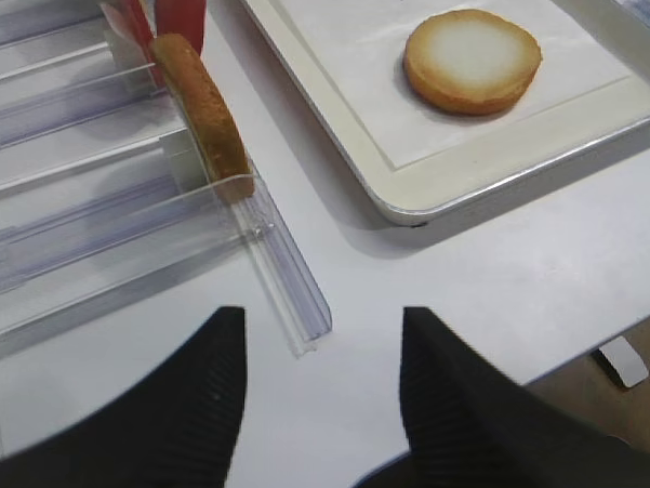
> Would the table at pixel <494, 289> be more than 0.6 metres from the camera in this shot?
No
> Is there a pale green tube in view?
No
